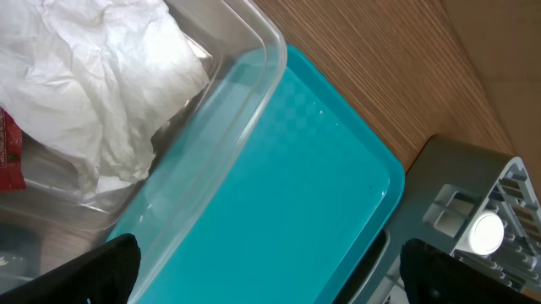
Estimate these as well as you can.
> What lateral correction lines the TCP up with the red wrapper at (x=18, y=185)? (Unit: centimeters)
My estimate is 15 cm to the left.
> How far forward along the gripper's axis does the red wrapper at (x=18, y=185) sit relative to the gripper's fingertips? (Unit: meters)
0.06 m in the pointing direction.
